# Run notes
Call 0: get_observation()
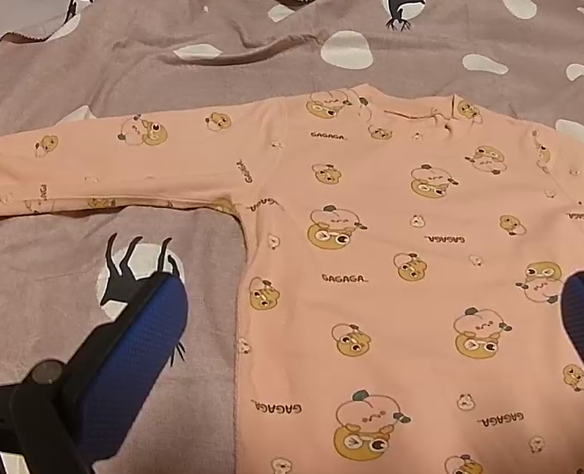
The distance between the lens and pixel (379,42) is 0.542 metres.
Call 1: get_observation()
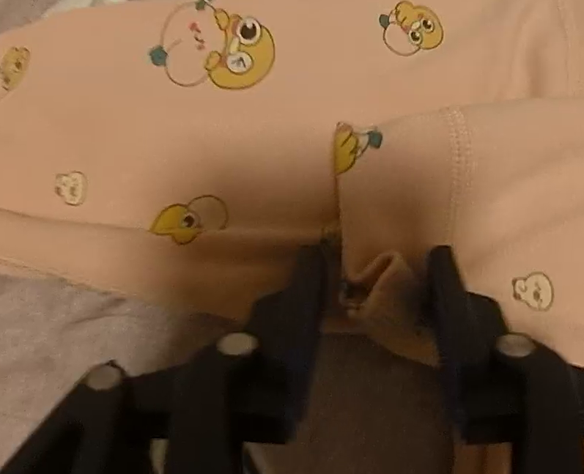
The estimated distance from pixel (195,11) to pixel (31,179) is 0.092 metres.
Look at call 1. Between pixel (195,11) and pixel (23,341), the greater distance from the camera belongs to pixel (195,11).
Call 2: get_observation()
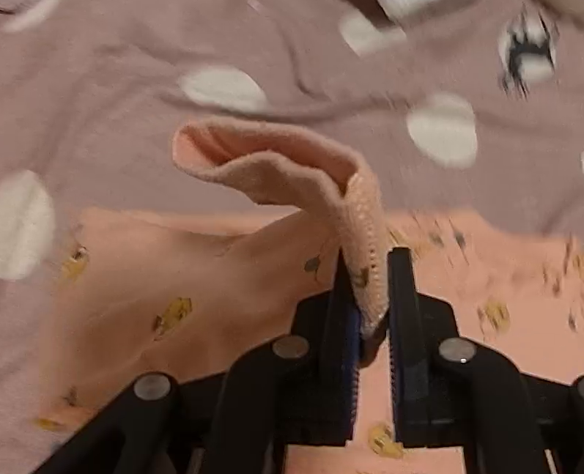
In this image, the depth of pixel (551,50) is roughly 0.400 metres.
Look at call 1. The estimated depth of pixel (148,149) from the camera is 0.149 metres.
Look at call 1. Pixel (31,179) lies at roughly 0.151 metres from the camera.
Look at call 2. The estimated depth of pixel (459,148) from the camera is 0.356 metres.
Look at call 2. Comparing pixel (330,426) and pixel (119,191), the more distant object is pixel (119,191).
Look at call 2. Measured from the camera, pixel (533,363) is 0.274 metres away.
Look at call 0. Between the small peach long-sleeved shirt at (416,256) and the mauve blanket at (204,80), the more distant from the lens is the mauve blanket.
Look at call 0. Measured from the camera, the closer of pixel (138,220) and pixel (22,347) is pixel (22,347).
